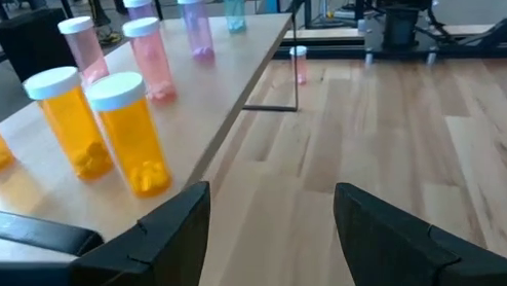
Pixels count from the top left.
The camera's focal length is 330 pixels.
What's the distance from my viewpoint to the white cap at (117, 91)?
approx. 15.5cm
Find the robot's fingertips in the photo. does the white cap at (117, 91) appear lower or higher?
higher
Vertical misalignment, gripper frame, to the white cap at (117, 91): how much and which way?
2.4cm up
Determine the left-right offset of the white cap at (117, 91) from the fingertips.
7.1cm to the left
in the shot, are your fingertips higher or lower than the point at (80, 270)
higher
